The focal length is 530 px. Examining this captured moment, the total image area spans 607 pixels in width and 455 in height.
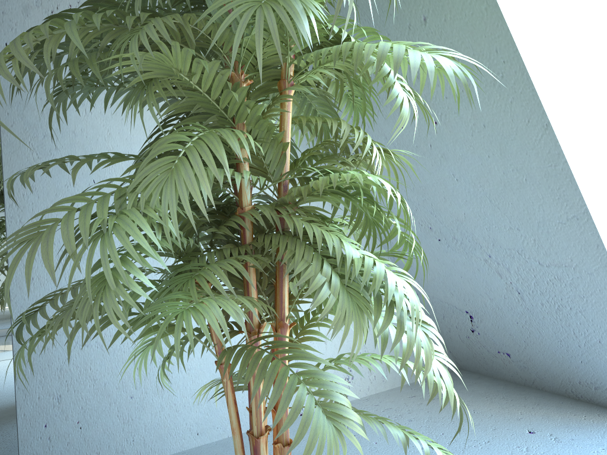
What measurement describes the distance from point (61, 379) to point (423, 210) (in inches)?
61.7

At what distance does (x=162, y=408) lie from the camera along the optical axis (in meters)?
2.06

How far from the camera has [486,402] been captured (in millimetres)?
2478

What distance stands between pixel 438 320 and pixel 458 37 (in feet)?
5.42

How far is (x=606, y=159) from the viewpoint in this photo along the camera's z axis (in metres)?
1.78

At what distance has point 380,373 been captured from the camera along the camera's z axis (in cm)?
269

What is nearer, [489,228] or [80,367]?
[80,367]

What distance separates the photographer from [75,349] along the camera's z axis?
1.88 m

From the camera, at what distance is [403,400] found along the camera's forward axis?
2.56 m

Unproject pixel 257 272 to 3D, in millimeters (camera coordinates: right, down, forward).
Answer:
(-93, 91, 1069)

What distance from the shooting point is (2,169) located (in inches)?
70.0

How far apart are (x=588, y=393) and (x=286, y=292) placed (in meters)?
1.95

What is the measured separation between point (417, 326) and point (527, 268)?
1453mm

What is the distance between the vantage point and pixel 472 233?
217cm

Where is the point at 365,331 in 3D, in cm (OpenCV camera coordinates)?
(10, 18, 89)

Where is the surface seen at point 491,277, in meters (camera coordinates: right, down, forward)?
(0.82, 0.22, 2.28)

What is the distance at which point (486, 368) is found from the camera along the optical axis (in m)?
2.83

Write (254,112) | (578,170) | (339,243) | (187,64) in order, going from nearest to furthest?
(187,64), (339,243), (254,112), (578,170)

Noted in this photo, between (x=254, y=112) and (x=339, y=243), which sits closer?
(x=339, y=243)

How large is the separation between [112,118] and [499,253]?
1607 millimetres

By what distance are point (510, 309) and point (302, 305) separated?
0.93m

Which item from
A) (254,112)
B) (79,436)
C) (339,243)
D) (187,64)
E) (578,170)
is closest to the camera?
(187,64)

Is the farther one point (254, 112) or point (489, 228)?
point (489, 228)
